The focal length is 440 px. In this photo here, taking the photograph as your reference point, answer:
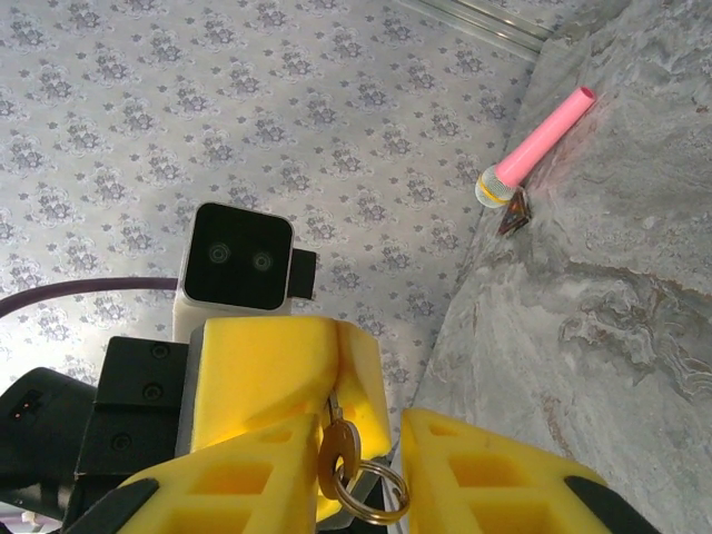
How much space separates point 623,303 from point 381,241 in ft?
1.419

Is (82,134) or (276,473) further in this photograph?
(82,134)

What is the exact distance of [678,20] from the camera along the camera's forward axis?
358mm

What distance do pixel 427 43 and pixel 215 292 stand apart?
675 mm

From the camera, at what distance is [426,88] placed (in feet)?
2.324

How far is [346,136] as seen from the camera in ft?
2.281

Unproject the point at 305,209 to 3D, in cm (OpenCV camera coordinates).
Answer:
(-8.2, -9.1, 68.8)

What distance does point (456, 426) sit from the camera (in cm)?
8.1

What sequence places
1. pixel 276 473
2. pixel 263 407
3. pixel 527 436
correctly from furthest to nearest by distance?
pixel 527 436 > pixel 263 407 > pixel 276 473

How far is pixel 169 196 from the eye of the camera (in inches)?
26.26

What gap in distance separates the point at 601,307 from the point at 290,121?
1.747ft

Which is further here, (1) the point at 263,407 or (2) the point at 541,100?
(2) the point at 541,100

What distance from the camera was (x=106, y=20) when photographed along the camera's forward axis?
25.87 inches

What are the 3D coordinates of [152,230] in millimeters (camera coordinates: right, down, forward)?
(-314, -56, 665)

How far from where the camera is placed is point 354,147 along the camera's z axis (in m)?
0.697

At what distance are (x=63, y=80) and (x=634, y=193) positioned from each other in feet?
2.512

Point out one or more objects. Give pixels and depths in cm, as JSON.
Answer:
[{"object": "key", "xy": [338, 448], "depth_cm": 8.8}]

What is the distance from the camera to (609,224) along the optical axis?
0.348m
